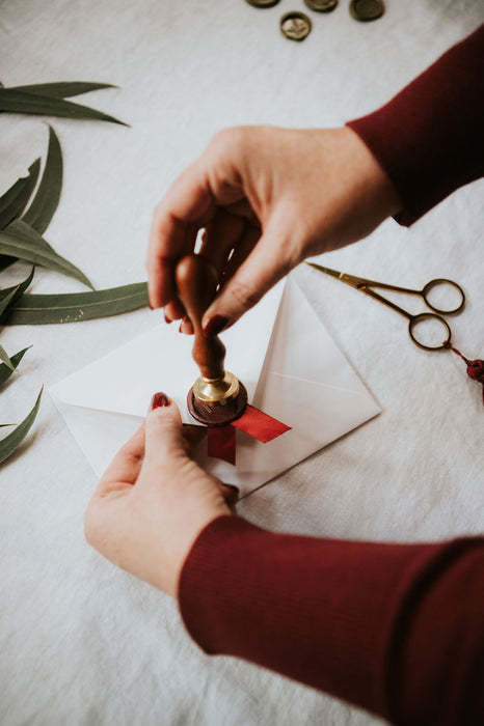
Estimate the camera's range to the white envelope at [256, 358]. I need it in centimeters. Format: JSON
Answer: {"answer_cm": 34.6}
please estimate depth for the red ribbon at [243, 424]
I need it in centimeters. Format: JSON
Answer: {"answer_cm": 32.5}
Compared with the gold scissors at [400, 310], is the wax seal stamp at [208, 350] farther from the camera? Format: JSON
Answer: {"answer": false}
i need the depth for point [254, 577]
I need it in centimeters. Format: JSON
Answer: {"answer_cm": 23.1}
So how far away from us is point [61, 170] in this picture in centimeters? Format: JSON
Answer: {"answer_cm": 42.0}
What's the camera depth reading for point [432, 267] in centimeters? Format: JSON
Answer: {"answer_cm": 37.4}
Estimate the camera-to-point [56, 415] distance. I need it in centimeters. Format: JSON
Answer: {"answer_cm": 35.1}
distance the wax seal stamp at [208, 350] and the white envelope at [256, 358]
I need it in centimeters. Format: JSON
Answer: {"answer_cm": 6.2}
